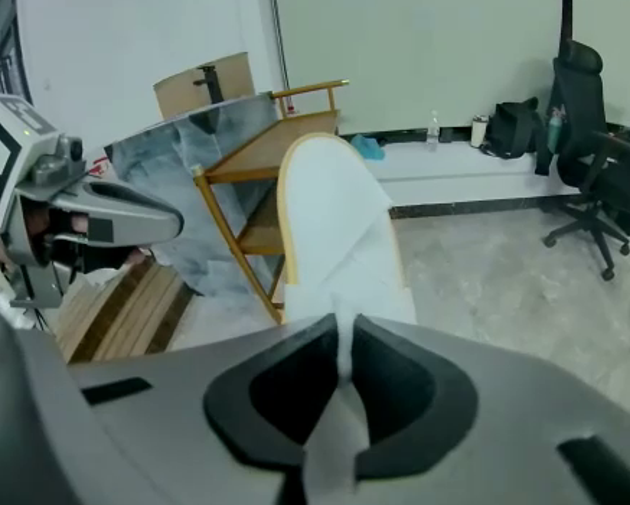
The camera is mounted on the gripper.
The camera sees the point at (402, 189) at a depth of 1.125m.
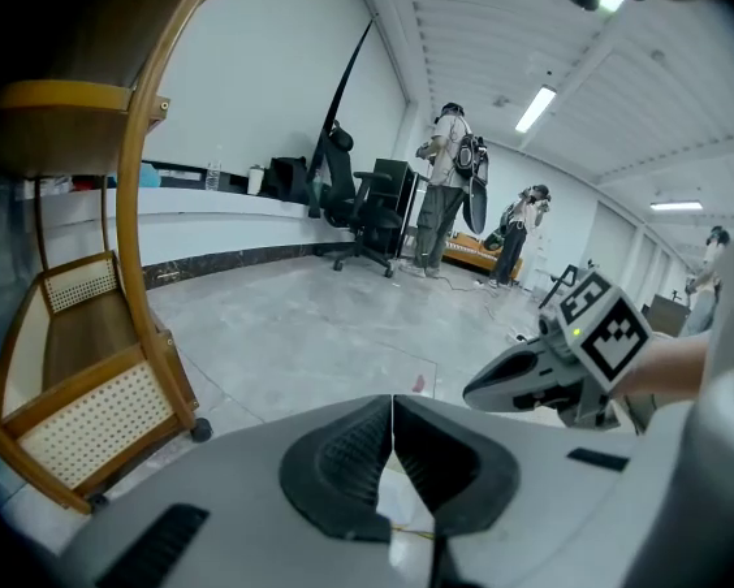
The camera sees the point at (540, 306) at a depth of 1.911m.
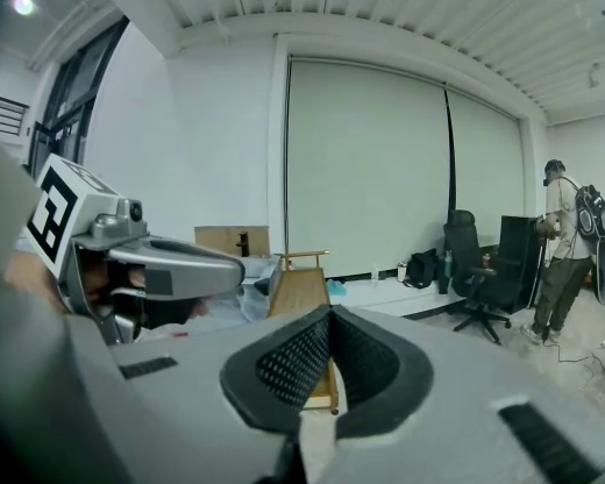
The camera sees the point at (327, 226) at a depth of 1.515m.
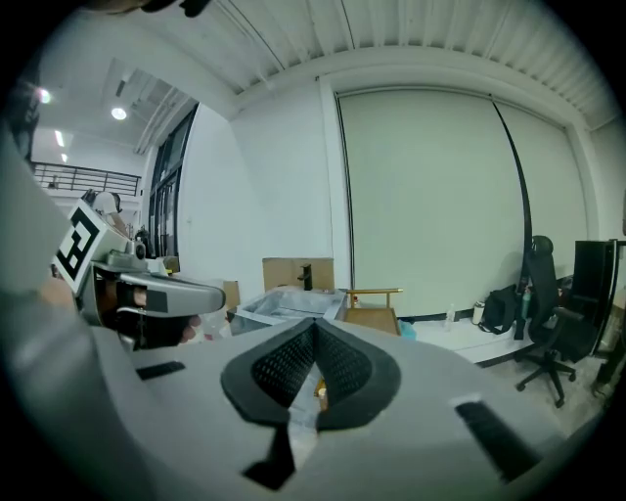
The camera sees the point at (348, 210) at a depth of 1.104m.
